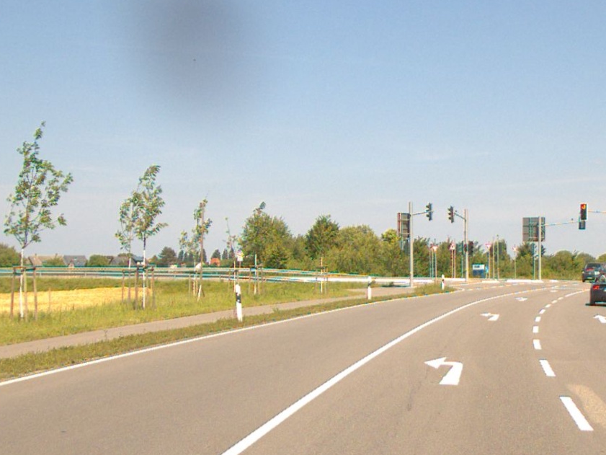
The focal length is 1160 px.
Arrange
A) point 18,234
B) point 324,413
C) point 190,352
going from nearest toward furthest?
point 324,413 → point 190,352 → point 18,234

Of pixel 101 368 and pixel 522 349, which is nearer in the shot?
pixel 101 368

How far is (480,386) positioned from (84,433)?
615 cm

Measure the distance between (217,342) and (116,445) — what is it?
546 inches

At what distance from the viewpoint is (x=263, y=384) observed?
1528 centimetres

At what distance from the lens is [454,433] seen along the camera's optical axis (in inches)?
427

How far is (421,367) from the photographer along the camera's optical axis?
18036 millimetres

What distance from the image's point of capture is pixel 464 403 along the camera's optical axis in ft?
43.5

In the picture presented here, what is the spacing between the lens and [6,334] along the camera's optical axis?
107ft

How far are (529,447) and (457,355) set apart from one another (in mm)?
10959

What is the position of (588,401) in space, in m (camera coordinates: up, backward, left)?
(-1.97, -13.56, -3.39)

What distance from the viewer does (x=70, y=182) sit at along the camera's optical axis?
1488 inches

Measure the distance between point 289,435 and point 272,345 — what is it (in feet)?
40.2

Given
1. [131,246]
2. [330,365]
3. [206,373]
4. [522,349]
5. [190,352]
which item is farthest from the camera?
[131,246]

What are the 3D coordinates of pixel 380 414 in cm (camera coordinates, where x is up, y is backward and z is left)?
(-188, -1220, -82)

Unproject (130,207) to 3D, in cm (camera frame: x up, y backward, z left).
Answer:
(92, -5699, 825)

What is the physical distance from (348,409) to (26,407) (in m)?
3.44

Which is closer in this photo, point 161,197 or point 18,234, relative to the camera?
point 18,234

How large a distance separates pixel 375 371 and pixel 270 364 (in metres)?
1.93

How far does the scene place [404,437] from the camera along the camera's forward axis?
10.6m

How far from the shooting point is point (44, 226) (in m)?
36.9

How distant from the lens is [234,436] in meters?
10.6

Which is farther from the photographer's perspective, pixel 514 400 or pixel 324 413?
pixel 514 400
